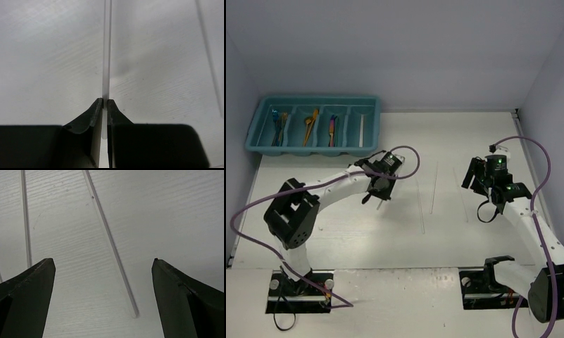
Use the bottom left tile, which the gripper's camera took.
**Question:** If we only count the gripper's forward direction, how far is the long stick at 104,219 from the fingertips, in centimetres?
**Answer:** about 9.9 cm

